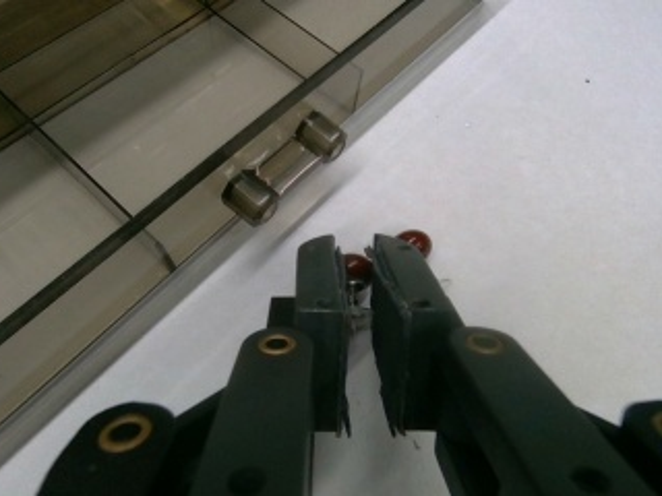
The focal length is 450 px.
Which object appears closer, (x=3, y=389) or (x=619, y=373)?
(x=3, y=389)

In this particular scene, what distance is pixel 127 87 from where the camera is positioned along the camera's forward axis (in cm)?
13.6

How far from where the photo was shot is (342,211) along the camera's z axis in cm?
12.7

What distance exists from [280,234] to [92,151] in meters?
0.060

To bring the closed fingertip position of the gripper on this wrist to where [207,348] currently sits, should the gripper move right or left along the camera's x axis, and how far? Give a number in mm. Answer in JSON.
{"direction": "left", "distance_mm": 34}

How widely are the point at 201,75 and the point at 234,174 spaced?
56 mm

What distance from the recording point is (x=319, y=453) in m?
0.100

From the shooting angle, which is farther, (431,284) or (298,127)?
(298,127)

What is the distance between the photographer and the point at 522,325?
0.117 m

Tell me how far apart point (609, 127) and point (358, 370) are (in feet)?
0.386

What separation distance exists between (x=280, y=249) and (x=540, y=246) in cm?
7.2

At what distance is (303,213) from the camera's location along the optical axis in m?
0.125

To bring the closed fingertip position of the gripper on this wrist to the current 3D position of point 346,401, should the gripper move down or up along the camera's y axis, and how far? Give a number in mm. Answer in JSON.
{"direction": "down", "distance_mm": 28}

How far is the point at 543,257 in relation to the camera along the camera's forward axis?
0.126 m

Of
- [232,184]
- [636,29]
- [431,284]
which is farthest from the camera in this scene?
[636,29]

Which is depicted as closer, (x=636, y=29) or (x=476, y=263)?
(x=476, y=263)

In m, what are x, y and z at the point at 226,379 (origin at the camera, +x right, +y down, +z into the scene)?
(-0.025, 0.031, 0.105)

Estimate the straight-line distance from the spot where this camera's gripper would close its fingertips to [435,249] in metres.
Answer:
0.028

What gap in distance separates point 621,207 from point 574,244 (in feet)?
0.071

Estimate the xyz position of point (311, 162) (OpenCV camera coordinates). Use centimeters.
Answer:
(-0.5, -2.2, 11.4)

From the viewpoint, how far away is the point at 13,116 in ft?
0.411

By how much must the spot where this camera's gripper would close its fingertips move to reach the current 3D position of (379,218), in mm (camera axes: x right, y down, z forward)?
(10, -16, 13)

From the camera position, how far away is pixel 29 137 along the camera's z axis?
125 mm

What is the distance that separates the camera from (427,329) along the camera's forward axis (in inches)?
2.87

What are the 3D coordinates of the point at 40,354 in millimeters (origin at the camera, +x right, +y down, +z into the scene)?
(-59, 22, 88)

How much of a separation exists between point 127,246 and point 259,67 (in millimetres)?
83

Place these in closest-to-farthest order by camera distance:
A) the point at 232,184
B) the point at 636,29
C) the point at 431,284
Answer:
the point at 431,284
the point at 232,184
the point at 636,29
